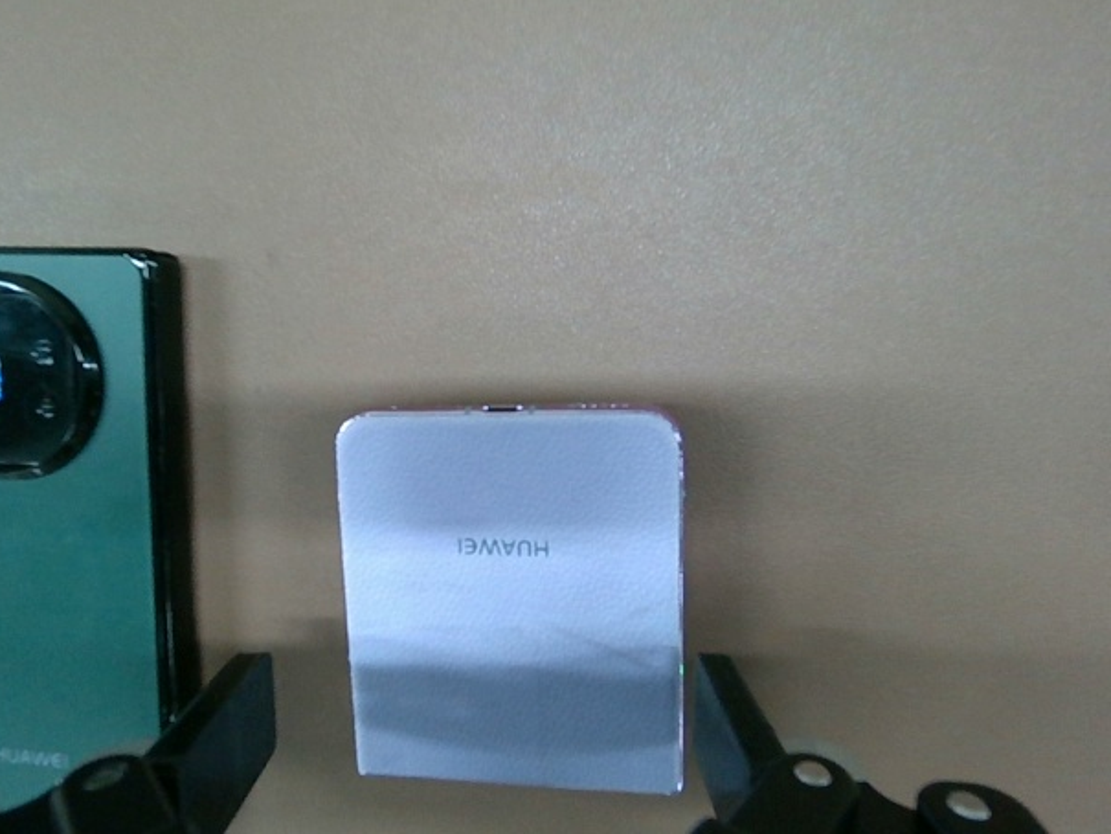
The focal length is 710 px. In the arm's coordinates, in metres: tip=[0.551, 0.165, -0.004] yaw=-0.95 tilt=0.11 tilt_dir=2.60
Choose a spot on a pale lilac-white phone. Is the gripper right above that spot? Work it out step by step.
Pale lilac-white phone: at (509, 596)
Where the gripper would land: (484, 670)
Gap right in the picture ≈ 0.007 m
Gap up in the picture ≈ 0.022 m
Picture right, in the arm's axes = (cos(yaw), sin(yaw)) = (cos(-0.95), sin(-0.95)) = (0.582, -0.813)
Picture up, in the arm's axes = (-sin(yaw), cos(yaw)) = (0.813, 0.582)
Move = gap right * picture right + gap up * picture up = 0.007 * (0.582, -0.813) + 0.022 * (0.813, 0.582) = (0.022, 0.007) m
Target = tip + move = (0.551, 0.165) + (0.022, 0.007) = (0.573, 0.172) m
Distance to move = sqrt(0.022^2 + 0.007^2) = 0.023 m
Lined up (within 0.02 m)? 0.023 >= 0.02, so no
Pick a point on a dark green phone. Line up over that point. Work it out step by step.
Dark green phone: at (46, 524)
Where the gripper would land: (484, 670)
Gap right in the picture ≈ -0.102 m
Gap up in the picture ≈ 0.036 m
Picture right, in the arm's axes = (cos(yaw), sin(yaw)) = (cos(-0.95), sin(-0.95)) = (0.582, -0.813)
Picture up, in the arm's axes = (-sin(yaw), cos(yaw)) = (0.813, 0.582)
Move = gap right * picture right + gap up * picture up = -0.102 * (0.582, -0.813) + 0.036 * (0.813, 0.582) = (-0.030, 0.104) m
Target = tip + move = (0.551, 0.165) + (-0.030, 0.104) = (0.521, 0.269) m
Distance to move = sqrt((-0.030)^2 + 0.104^2) = 0.108 m
Lined up before the move (within 0.02 m)? 0.108 >= 0.02, so no
